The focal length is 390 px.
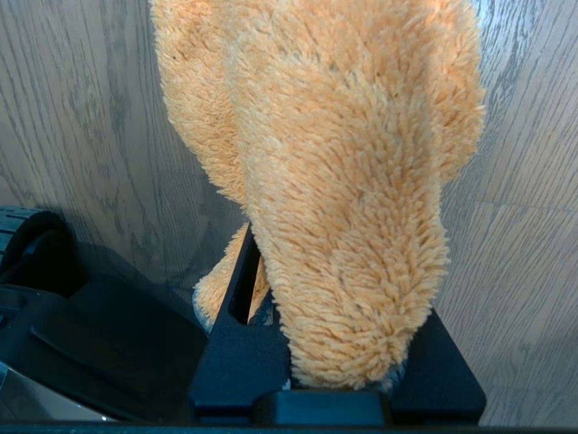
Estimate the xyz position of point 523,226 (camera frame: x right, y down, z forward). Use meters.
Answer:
(0.273, 0.011, 0.450)

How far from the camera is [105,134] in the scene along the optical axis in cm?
44.0

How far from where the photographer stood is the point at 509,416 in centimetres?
61.5

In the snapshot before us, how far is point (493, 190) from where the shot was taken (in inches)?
16.91

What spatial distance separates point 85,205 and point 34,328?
18.8cm

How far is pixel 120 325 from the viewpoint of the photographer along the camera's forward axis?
451 millimetres

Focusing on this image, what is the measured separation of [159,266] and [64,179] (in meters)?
0.161

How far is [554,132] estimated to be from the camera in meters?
0.397

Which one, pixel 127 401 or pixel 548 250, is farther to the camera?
pixel 548 250

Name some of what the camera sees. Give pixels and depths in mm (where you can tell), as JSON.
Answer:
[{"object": "floor", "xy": [558, 211], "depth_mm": 441}, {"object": "fluffy mustard cloth", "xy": [341, 181]}]

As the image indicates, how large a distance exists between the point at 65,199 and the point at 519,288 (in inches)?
23.30

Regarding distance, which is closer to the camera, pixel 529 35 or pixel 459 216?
pixel 529 35

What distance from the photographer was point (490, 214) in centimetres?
44.4

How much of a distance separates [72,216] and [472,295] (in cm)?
53.1

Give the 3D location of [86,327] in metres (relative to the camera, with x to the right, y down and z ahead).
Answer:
(-0.214, 0.116, 0.399)

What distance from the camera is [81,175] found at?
1.530 ft

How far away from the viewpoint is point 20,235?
41.8 centimetres
